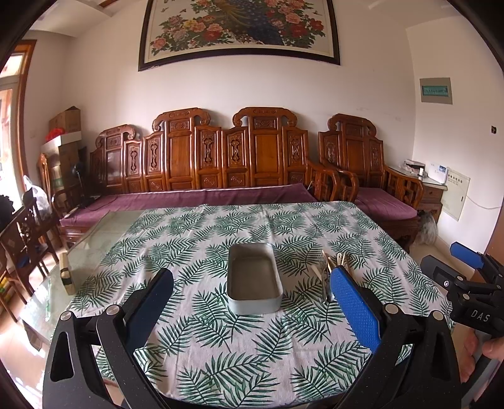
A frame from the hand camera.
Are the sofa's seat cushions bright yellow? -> No, they're dark purplish-red
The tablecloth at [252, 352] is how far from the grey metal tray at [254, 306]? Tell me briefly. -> From the grey metal tray at [254, 306] to the tablecloth at [252, 352] it is 10.1 centimetres.
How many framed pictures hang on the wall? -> One
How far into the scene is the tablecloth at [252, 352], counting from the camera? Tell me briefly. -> The range from the camera to the tablecloth at [252, 352] is 30.3 centimetres.
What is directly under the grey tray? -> A leaf-print tablecloth
